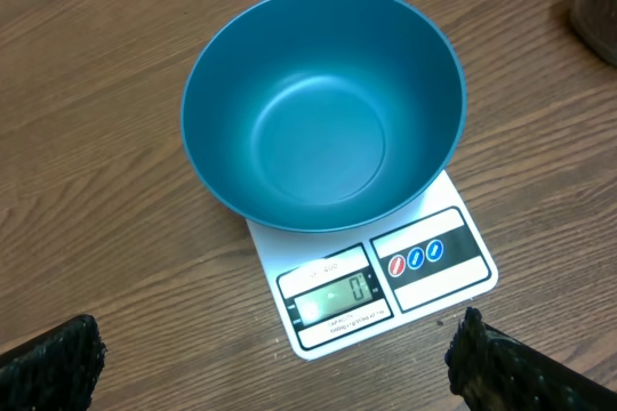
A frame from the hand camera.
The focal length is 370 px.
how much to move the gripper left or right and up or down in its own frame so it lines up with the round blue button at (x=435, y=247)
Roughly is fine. right: 11 cm, then down: 7 cm
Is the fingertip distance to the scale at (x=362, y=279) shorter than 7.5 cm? no
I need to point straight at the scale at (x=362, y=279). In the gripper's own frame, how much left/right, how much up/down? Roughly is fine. right: 6 cm, then down: 9 cm
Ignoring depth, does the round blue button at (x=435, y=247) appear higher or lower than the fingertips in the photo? higher
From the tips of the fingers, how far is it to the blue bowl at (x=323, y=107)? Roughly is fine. 23 cm
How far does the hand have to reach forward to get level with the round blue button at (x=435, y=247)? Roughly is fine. 15 cm
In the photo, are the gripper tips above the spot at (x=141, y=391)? yes
